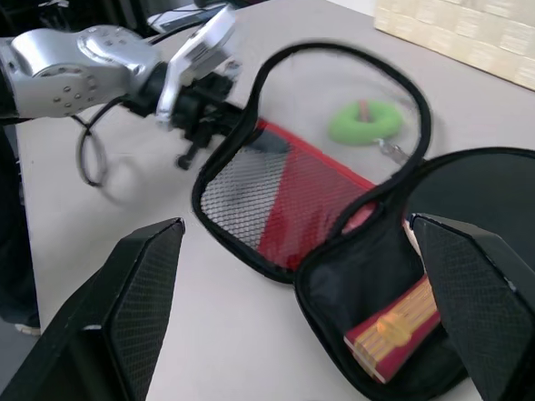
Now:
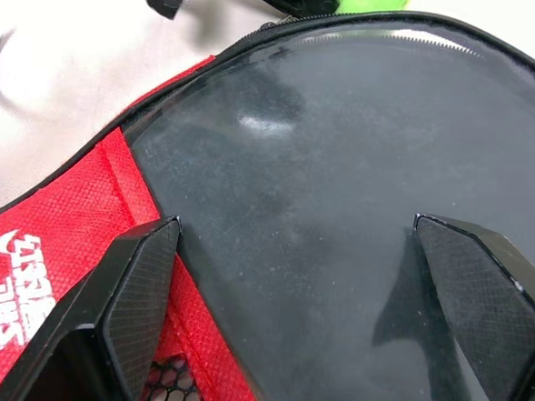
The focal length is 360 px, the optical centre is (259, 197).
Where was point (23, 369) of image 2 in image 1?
on the gripper
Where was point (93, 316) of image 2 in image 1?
on the gripper
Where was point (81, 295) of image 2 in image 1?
on the gripper
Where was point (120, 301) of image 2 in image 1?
on the gripper
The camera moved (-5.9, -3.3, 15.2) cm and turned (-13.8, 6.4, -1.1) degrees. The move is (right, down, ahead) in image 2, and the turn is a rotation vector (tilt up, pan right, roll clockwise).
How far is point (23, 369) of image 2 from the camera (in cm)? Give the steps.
Match in image 1: it moves with the camera, so can't triangulate
Depth: about 5.5 cm
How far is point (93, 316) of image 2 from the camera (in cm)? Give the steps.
Match in image 1: it moves with the camera, so can't triangulate
Depth: about 6.0 cm
